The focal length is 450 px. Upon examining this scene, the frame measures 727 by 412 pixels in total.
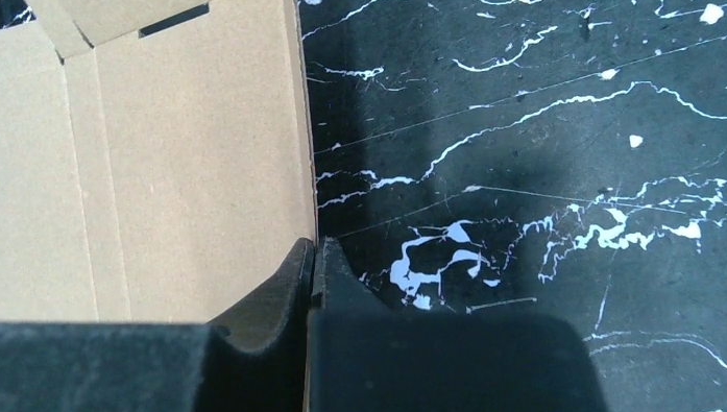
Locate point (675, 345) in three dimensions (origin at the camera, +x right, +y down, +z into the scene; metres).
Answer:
(0.114, 0.051, 0.171)

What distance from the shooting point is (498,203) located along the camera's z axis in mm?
187

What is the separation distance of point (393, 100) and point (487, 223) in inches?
2.59

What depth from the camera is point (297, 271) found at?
0.351 ft

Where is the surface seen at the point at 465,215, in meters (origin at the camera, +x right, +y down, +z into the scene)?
(0.042, 0.004, 0.191)

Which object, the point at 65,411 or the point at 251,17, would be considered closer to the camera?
the point at 65,411

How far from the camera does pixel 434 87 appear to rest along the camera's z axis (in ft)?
0.630

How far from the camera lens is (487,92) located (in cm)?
18.6

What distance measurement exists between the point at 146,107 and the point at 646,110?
0.689ft

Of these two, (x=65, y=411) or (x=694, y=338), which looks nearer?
(x=65, y=411)

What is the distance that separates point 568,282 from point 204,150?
0.160m

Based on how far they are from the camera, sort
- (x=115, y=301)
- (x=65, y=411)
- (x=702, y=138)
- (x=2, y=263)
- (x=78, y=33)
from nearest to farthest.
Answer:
(x=65, y=411) → (x=702, y=138) → (x=78, y=33) → (x=115, y=301) → (x=2, y=263)

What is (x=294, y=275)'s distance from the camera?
0.105 metres

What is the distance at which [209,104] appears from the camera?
19.3cm

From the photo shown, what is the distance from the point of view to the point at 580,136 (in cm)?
17.6

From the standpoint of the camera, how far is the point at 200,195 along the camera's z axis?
199 millimetres

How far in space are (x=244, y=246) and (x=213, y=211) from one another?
2.2cm

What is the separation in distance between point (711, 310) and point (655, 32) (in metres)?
0.102

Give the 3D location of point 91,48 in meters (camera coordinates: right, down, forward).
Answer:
(-0.137, -0.079, 0.217)

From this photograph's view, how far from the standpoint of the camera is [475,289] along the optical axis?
19.2 cm

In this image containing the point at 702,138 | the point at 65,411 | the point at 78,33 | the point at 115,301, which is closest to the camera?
the point at 65,411

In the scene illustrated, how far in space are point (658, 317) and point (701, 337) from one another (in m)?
0.014
